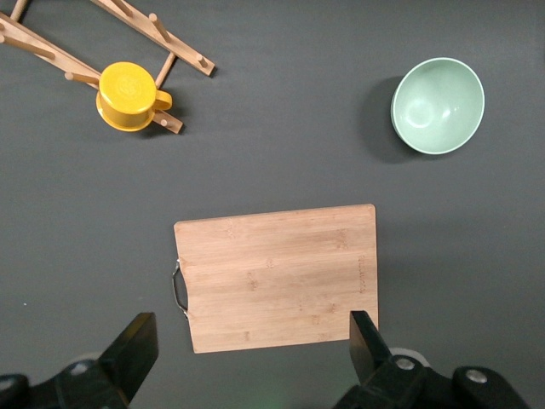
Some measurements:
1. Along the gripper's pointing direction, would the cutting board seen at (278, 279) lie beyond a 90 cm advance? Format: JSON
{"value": false}
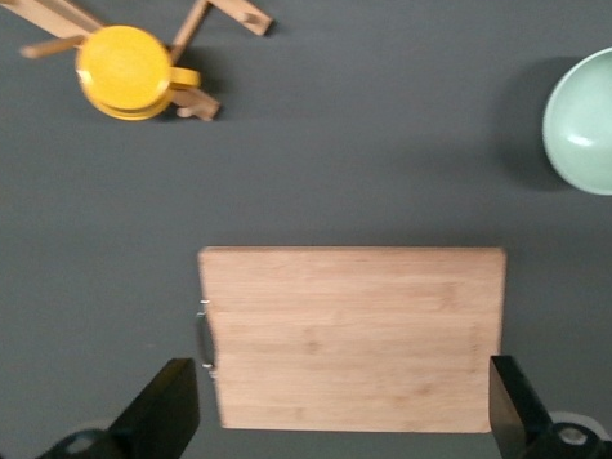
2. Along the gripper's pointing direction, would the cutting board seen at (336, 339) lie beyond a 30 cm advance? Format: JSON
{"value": true}
